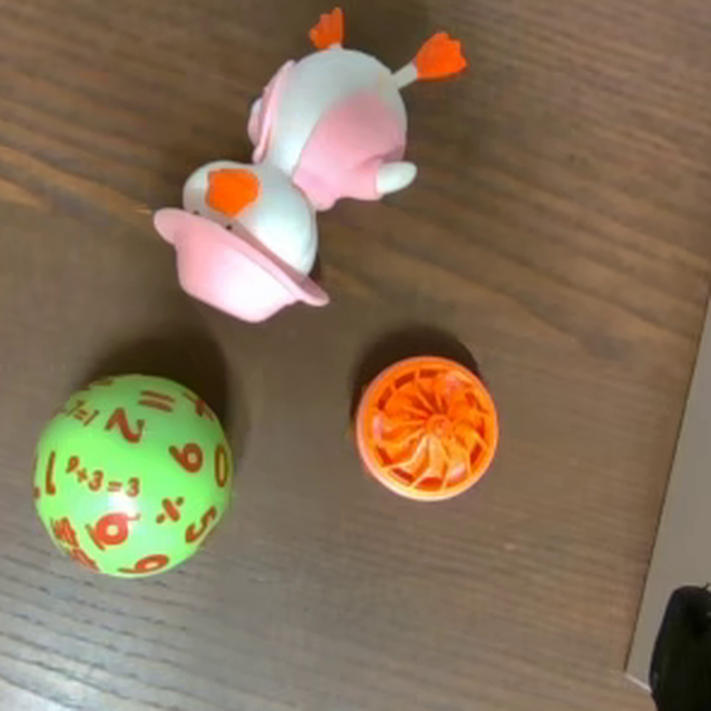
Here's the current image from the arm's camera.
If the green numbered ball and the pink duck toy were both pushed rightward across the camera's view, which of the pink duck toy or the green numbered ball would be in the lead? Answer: the pink duck toy
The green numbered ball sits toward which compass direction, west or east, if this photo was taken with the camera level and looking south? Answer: east
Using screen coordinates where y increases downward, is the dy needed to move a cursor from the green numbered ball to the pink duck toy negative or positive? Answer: negative
